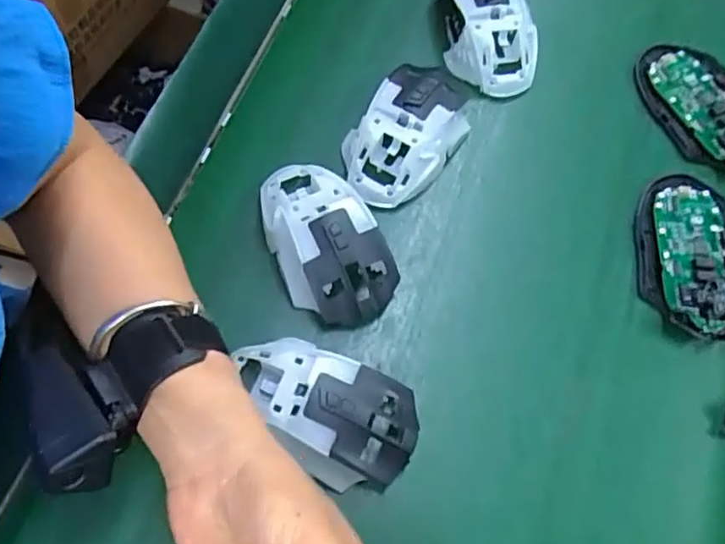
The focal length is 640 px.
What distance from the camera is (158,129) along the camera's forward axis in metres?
0.423

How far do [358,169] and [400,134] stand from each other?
37 millimetres

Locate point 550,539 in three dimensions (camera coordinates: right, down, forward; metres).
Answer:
(0.102, 0.146, 0.363)

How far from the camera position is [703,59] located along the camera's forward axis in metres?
0.496

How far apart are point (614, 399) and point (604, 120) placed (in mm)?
200

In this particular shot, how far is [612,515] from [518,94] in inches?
11.22

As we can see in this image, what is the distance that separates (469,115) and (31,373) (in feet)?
1.047

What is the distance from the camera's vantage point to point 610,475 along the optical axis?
0.379 metres

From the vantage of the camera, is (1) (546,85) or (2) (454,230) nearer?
(2) (454,230)

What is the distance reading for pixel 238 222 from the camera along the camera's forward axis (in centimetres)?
42.8

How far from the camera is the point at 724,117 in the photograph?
463 millimetres

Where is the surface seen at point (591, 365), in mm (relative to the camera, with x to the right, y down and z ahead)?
(140, 57, 404)

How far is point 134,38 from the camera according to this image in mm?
1211

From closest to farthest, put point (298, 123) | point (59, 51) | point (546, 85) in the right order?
point (59, 51), point (546, 85), point (298, 123)

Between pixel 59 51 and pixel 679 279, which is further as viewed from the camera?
pixel 679 279

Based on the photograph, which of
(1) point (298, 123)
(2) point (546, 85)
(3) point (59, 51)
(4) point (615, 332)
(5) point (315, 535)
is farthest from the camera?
(1) point (298, 123)

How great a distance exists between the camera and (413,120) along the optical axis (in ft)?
1.361

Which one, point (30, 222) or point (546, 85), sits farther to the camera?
point (546, 85)

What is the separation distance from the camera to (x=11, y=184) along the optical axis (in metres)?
0.265

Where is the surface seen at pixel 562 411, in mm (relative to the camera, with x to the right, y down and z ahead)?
(119, 83, 392)

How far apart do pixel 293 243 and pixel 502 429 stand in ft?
0.544

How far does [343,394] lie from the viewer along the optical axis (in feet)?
1.147

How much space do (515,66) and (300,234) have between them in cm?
21.0
